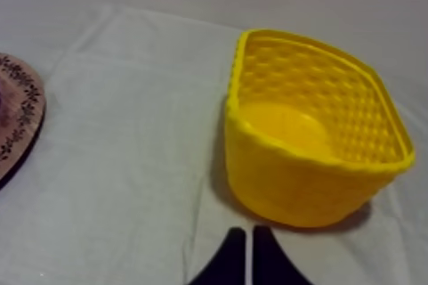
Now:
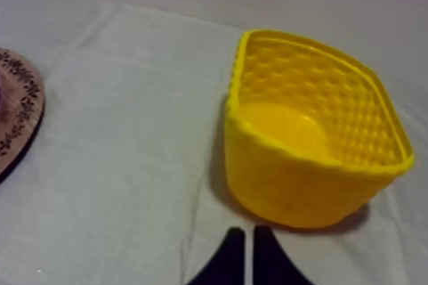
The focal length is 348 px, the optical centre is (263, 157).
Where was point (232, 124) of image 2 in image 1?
[232, 124]
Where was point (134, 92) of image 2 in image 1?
[134, 94]
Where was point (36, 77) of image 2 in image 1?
[36, 80]
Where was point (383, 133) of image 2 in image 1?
[384, 130]
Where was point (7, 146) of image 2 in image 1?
[8, 150]
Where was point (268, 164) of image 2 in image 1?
[268, 163]
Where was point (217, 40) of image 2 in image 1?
[216, 41]
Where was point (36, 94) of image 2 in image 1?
[37, 98]
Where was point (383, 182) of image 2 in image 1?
[385, 179]
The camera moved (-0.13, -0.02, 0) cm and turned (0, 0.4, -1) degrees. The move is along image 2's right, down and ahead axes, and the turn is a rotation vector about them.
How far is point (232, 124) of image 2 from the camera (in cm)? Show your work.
Same point in image 1: (232, 124)
Lens distortion: small
Without the rotation = (232, 124) rotated by (0, -0.4, 1) degrees = (230, 123)
Shift in x = 230 - 232 = -2 px, too small to triangulate
Estimated depth ~ 26.9 cm
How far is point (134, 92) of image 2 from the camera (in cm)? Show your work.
Same point in image 1: (134, 94)
Lens distortion: too large to triangulate
Estimated depth ~ 40.7 cm
